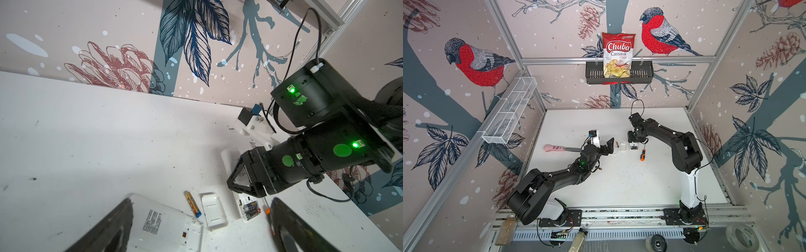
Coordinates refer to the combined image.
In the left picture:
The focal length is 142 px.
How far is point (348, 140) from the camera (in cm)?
15.5
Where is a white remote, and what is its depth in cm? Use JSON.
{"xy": [165, 222], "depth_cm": 21.0}
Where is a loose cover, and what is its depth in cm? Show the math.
Location: (212, 209)
Endpoints: (203, 212), (223, 208)
Size in pixels = sqrt((223 - 203)^2 + (212 - 208)^2) = 20 px
Actual size ≈ 4.0 cm
Depth = focal length * actual size / size in pixels = 142 * 4.0 / 20 = 28.4 cm
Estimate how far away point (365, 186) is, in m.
0.491
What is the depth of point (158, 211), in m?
0.217
